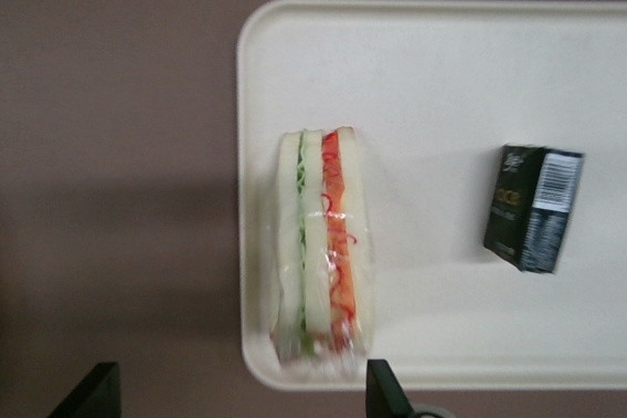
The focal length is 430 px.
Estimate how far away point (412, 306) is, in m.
0.31
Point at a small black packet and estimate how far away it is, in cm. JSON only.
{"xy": [538, 178], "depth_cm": 24.6}
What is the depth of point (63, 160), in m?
0.30
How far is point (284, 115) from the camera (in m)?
0.29
